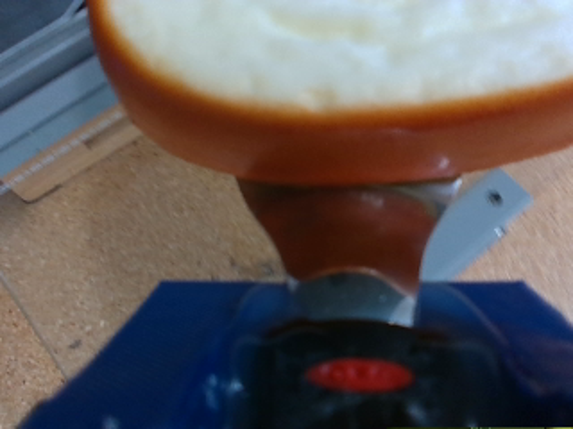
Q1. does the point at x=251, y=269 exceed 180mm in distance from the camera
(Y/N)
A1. Y

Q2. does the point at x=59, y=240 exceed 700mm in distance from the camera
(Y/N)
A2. N

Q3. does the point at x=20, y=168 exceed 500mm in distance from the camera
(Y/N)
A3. N

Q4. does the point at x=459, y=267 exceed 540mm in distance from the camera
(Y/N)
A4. N

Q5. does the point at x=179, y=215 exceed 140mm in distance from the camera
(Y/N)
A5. Y

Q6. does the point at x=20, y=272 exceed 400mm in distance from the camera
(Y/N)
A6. N

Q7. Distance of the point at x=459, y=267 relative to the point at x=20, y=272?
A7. 224mm

